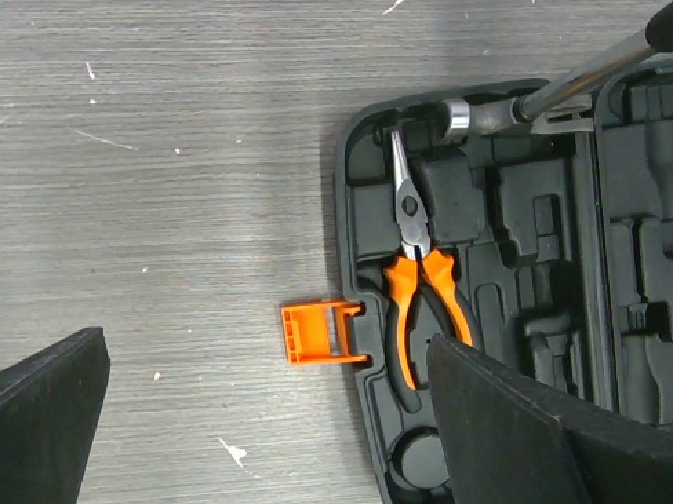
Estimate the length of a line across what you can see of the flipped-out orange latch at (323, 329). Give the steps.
Actual span ≈ 3.7 cm
Opposite edges: (321, 302), (326, 363)
Span in the image = √((326 − 321)² + (363 − 302)²) = 61 px
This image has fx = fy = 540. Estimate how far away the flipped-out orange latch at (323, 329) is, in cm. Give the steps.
Depth = focal length × actual span / span in the image = 540 × 3.7 / 61 = 32.8 cm
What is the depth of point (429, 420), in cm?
33.4
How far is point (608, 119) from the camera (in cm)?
32.7
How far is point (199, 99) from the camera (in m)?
0.316
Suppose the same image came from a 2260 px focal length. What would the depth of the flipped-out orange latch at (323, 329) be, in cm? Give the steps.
Depth = focal length × actual span / span in the image = 2260 × 3.7 / 61 = 137.1 cm
